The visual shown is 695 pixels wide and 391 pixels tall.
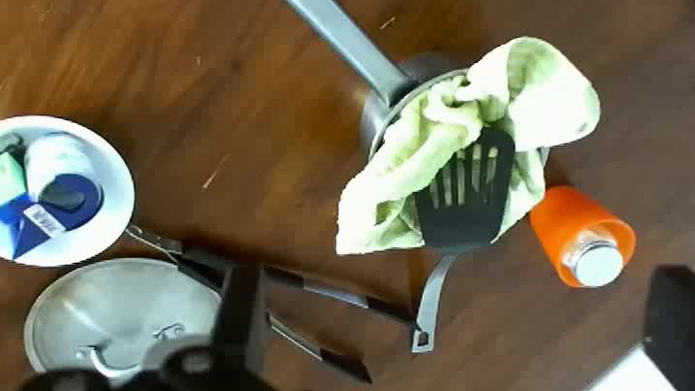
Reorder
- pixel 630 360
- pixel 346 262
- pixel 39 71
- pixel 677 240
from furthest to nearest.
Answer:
pixel 630 360 > pixel 677 240 > pixel 346 262 > pixel 39 71

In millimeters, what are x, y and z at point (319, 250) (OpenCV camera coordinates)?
(-28, 54, 696)

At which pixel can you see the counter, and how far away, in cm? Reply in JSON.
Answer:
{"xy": [221, 110], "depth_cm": 59.3}

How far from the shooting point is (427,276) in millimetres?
726

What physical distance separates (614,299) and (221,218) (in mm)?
475

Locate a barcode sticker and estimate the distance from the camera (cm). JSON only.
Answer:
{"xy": [45, 221], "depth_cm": 53.3}

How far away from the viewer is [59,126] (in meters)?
0.54

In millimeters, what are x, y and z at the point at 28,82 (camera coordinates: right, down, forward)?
(-246, -87, 542)

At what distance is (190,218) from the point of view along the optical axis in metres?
0.64

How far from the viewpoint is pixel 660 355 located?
155mm

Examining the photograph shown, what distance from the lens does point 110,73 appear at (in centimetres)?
55.5

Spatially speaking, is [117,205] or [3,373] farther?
[3,373]

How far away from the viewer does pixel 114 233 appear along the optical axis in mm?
591

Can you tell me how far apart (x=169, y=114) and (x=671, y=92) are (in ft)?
1.55

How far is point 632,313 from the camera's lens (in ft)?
2.81

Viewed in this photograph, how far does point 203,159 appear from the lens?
61.3cm

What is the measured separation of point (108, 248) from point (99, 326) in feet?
0.29

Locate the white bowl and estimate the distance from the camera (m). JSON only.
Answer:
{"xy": [115, 183], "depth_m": 0.573}

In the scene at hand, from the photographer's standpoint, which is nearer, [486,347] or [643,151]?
[643,151]

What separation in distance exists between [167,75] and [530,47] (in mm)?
281
